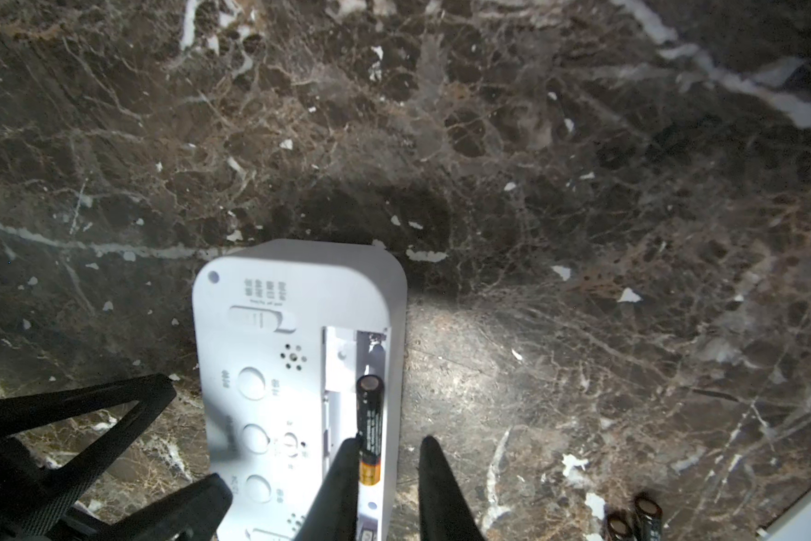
[INFO] end effector to the battery axial: 14 mm.
[INFO] fingertip-to-battery lateral offset: Left: 7 mm.
